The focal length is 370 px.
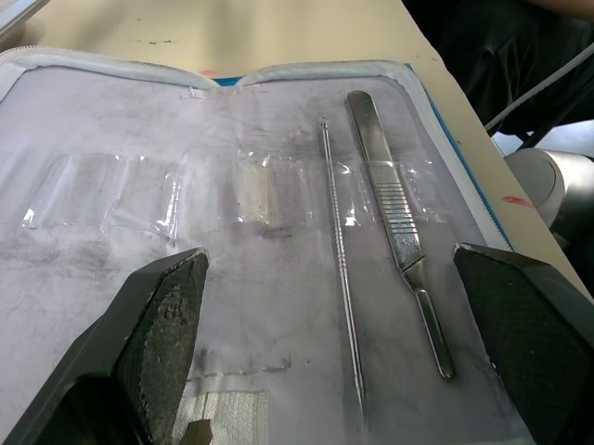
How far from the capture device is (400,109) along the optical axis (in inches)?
6.02

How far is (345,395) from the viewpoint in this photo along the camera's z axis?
0.086 m

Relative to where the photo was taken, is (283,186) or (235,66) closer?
(283,186)

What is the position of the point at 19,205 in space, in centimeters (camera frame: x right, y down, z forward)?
(-9.1, -0.5, 11.9)

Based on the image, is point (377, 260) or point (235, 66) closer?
point (377, 260)

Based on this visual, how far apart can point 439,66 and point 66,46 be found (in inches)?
8.11

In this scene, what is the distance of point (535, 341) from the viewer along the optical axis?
6.8 centimetres

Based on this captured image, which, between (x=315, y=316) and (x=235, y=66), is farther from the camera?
(x=235, y=66)

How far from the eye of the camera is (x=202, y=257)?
95 millimetres

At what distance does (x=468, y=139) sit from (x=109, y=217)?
0.136 m

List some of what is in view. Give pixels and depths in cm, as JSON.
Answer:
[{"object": "thin probe", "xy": [342, 269], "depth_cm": 10.7}]

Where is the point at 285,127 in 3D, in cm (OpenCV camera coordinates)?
(-0.5, -3.7, 14.5)

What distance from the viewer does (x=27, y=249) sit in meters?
0.108

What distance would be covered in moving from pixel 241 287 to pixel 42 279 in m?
0.057

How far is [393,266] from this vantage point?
0.351 feet

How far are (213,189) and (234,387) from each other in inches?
2.54

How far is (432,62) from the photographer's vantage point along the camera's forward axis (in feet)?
0.631

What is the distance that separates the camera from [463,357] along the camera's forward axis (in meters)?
0.090
